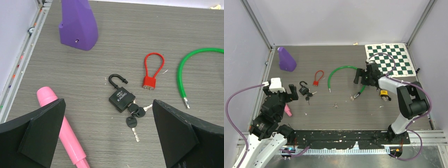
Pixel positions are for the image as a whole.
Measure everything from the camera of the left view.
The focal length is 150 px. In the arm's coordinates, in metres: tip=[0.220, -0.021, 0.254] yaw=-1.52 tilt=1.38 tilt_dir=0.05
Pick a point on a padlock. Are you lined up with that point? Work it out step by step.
Padlock: at (122, 99)
Spot straight below the gripper: (106, 142)
Offset right in the picture: about 0.039 m
Offset up in the picture: about 0.100 m
Picture right, in the arm's axes = (cos(yaw), sin(yaw)) = (cos(-1.52), sin(-1.52)) = (0.051, -0.999)
Picture up, in the arm's axes = (-sin(yaw), cos(yaw)) = (0.999, 0.051)
Move = offset right * picture right + offset up * picture up = 0.039 * (0.051, -0.999) + 0.100 * (0.999, 0.051) = (0.102, -0.034) m
Target = tip + move = (0.220, -0.021) + (0.102, -0.034) = (0.322, -0.055) m
Distance to move = sqrt(0.102^2 + (-0.034)^2) = 0.108 m
Lined up (within 0.02 m)? 0.108 >= 0.02, so no
